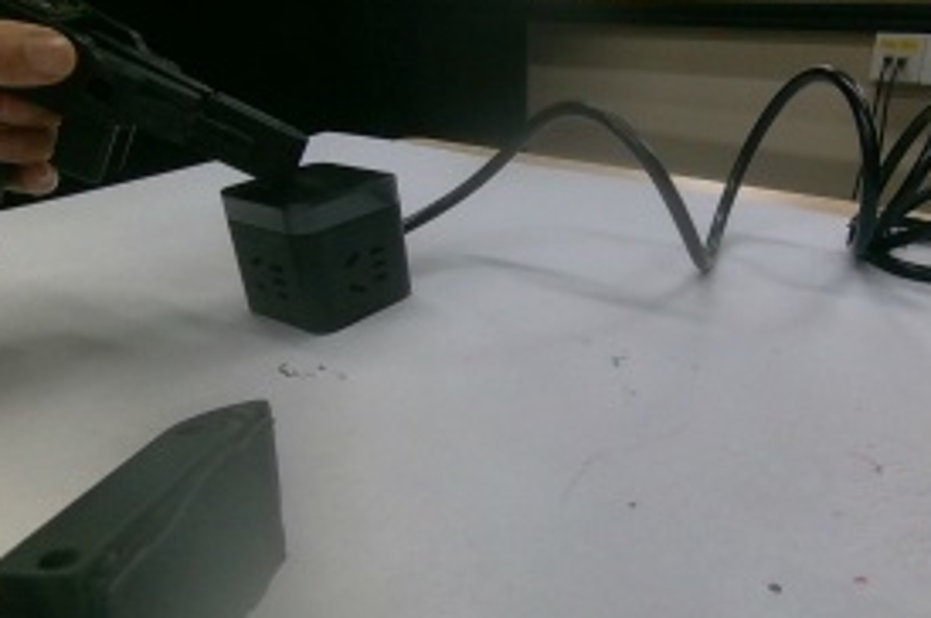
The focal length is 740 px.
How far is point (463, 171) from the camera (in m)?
0.54
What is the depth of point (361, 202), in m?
0.31
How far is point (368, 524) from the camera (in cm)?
20.8
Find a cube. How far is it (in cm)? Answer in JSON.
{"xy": [321, 246], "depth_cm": 29.7}
